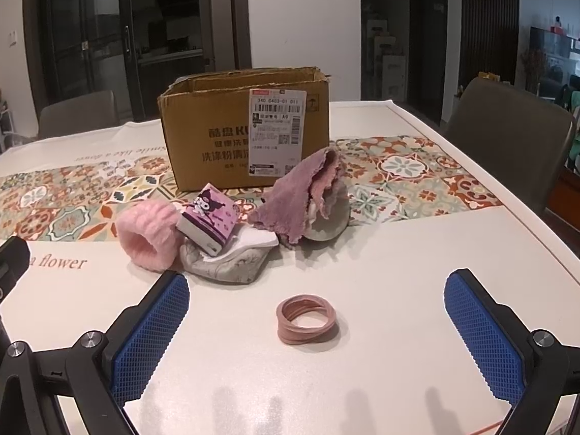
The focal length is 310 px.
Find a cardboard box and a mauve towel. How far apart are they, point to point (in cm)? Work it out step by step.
Cardboard box: at (205, 111), depth ~ 38.9 cm
Mauve towel: at (284, 214), depth ~ 33.3 cm
Offset across the image ~ 17.1 cm
Depth offset = 38.9 - 33.3 = 5.6 cm
Distance = sqrt(offset across the image**2 + depth offset**2) = sqrt(17.1**2 + 5.6**2) = 18.0 cm
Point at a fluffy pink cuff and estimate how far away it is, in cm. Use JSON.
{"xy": [151, 239], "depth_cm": 26.7}
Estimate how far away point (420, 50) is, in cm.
323.9
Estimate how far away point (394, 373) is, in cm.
19.8
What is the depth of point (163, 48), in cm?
331.7
